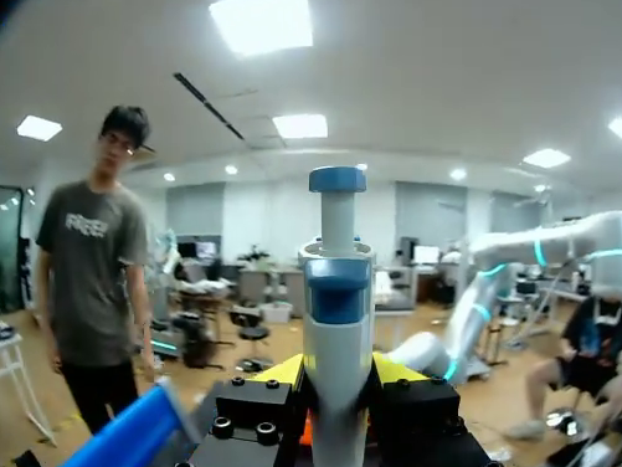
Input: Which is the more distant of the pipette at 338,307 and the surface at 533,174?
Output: the surface at 533,174
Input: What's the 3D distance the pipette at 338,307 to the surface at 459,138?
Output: 3.74 m
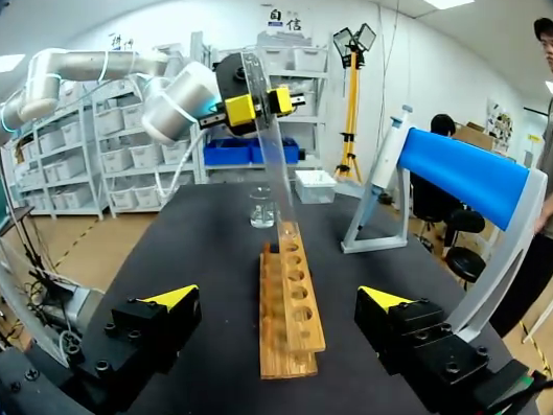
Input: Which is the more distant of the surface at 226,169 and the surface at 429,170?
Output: the surface at 226,169
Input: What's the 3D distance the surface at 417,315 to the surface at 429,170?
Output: 0.26 m
